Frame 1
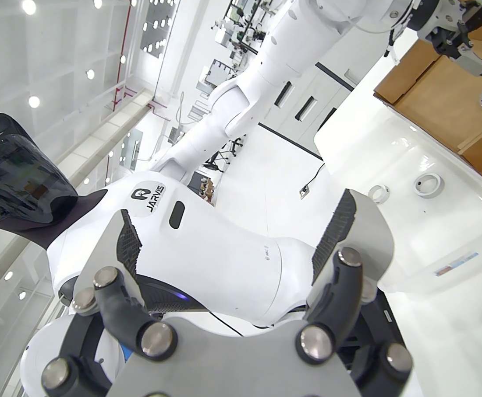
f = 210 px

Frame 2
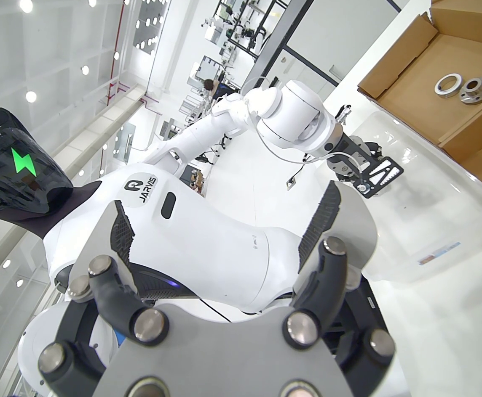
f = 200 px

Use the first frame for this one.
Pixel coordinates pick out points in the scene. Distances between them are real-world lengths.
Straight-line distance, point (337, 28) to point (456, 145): 31 cm.
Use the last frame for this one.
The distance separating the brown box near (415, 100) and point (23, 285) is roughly 575 cm.
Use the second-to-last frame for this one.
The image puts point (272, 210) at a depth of 259 cm.
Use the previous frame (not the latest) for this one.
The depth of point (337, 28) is 32 cm.
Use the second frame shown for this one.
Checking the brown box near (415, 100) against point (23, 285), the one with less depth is the brown box near (415, 100).
